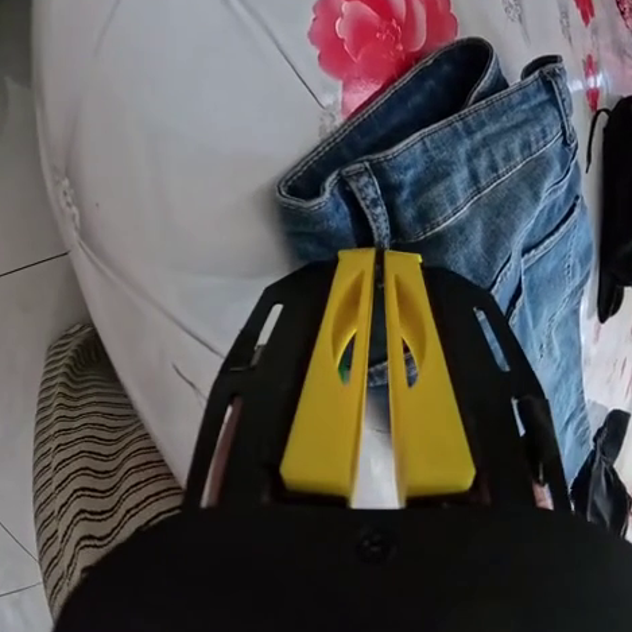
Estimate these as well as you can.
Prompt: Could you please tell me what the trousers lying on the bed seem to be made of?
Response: Blue denim

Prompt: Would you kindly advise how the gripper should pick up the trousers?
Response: Pinch the waistband firmly and lift slowly

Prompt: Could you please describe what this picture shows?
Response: A black gripper with yellow fingers is reaching toward a pair of blue jeans on a white surface with red floral patterns, with some black items to the right and a striped fabric at the lower left.

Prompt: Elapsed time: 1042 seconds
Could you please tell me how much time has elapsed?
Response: 1042 seconds

Prompt: How much extra distance from the camera does the light blue jeans at <469, 174> have compared with the point at <450, 433>?
Response: 123 millimetres

Prompt: Estimate how far the point at <333, 584> lies from the light blue jeans at <469, 174> in the physical scene.
Response: 206 millimetres

Prompt: Guess how far the point at <475, 23> is from the lens.
Response: 221 millimetres

